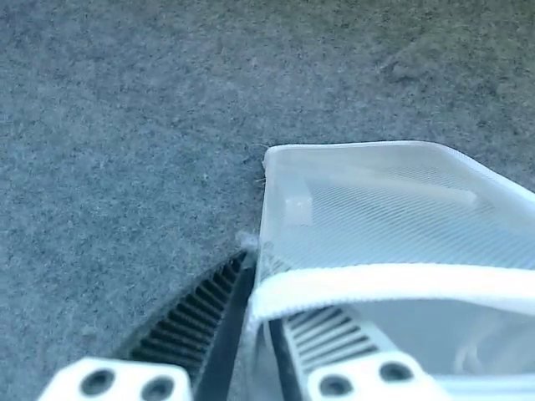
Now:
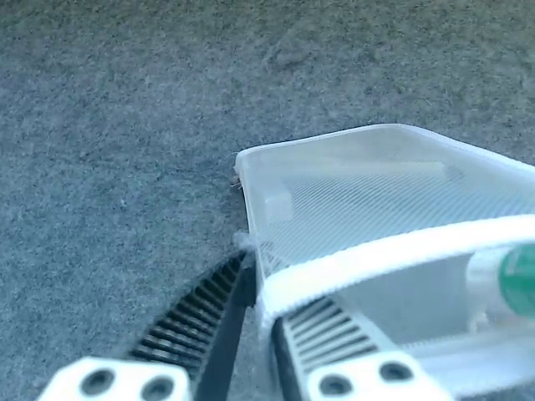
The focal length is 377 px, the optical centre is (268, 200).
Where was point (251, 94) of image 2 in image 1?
[356, 100]
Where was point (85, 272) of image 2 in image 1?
[154, 236]
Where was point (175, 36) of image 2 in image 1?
[291, 24]
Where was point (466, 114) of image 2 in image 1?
out of view
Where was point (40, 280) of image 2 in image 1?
[108, 232]
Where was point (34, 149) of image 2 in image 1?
[129, 103]
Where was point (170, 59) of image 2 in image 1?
[281, 46]
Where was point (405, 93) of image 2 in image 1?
[521, 135]
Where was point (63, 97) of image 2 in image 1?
[167, 59]
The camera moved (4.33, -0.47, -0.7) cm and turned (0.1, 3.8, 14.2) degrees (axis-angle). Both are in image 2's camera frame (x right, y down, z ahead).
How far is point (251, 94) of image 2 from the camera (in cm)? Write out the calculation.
Match in image 1: (356, 100)
Lens distortion: small
With the camera's turn undone = (356, 100) rotated by (-0.1, -3.8, -14.2) degrees = (304, 87)
Parallax in x = 304 − 251 = 53 px
Pixels from centre = 304 − 268 = 36 px
Depth = (focal length × move right − pixels from centre × move ahead) / parallax = (377 × 4.33 − 36 × (-0.7)) / 53 = (1632.41 − (-25.2)) / 53 = 1657.61 / 53 = 31.3 cm
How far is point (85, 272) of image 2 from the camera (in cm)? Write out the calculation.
Match in image 1: (154, 236)
Lens distortion: small
With the camera's turn undone = (154, 236) rotated by (-0.1, -3.8, -14.2) degrees = (139, 268)
Parallax in x = 139 − 85 = 54 px
Pixels from centre = 139 − 268 = -129 px
Depth = (focal length × move right − pixels from centre × move ahead) / parallax = (377 × 4.33 − (-129) × (-0.7)) / 54 = (1632.41 − 90.3) / 54 = 1542.11 / 54 = 28.6 cm
